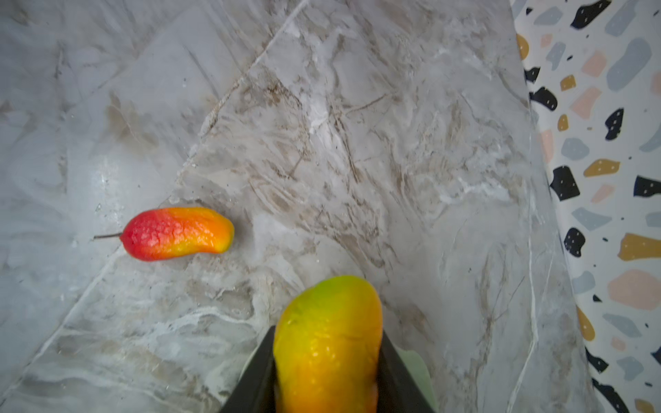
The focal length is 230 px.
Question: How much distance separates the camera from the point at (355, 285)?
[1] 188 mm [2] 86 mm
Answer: [2] 86 mm

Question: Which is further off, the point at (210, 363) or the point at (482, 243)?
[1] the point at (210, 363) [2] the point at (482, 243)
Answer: [2] the point at (482, 243)

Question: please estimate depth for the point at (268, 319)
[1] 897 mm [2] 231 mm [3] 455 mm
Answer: [2] 231 mm

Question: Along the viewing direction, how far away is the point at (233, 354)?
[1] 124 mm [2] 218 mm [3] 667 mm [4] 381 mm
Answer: [2] 218 mm

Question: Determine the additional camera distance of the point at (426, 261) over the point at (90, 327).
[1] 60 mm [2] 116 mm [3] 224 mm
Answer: [2] 116 mm

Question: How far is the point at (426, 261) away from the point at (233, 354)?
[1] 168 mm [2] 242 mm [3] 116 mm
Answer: [2] 242 mm

